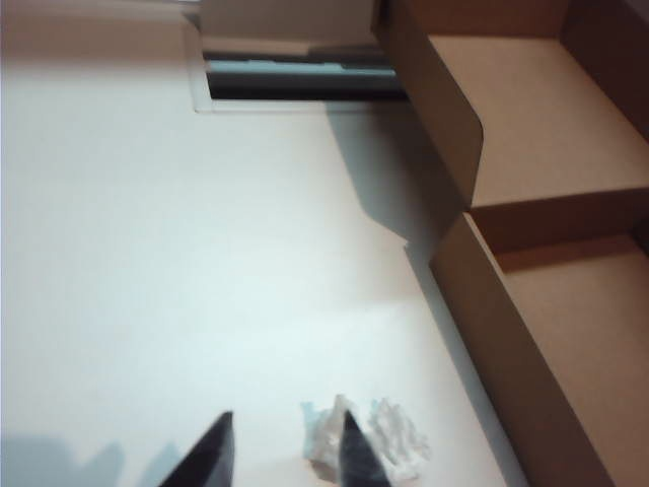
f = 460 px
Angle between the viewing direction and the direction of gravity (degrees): 36
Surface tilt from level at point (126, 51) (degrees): 0
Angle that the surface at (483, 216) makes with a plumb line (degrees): 6
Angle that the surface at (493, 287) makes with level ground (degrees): 89
